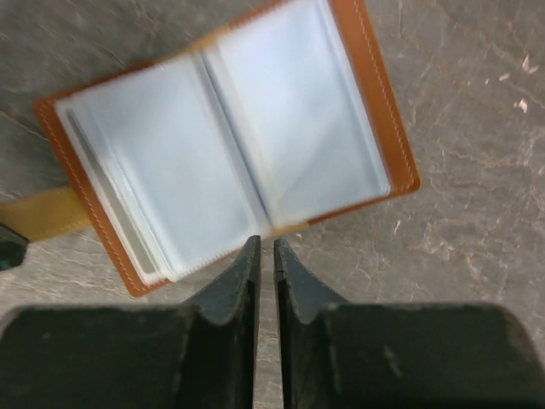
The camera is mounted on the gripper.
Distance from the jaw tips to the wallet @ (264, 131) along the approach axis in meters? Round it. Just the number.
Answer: 0.05
